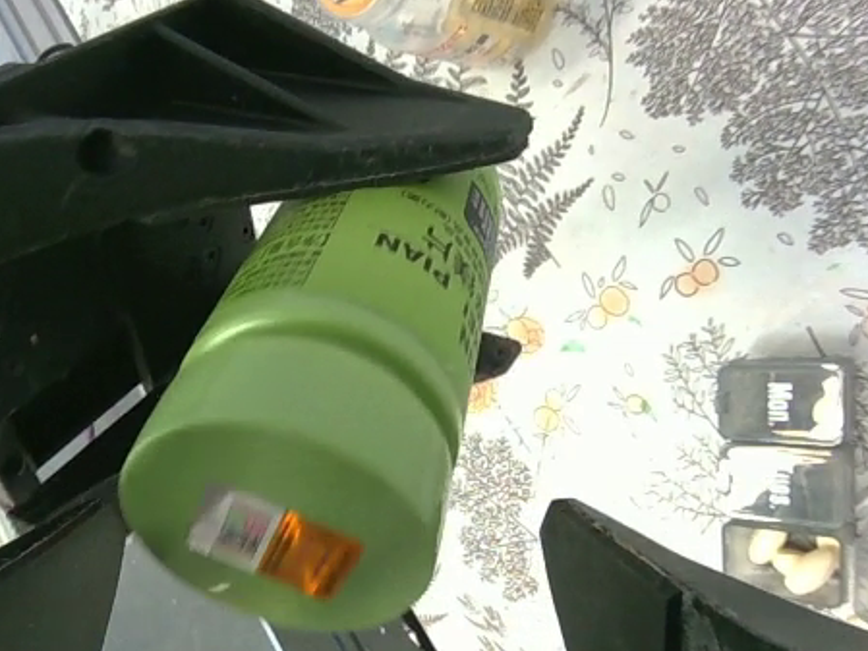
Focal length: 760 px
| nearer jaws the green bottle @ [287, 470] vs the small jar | green bottle |
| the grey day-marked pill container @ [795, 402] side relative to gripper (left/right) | right |
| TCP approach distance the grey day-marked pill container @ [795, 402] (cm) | 8.3 |
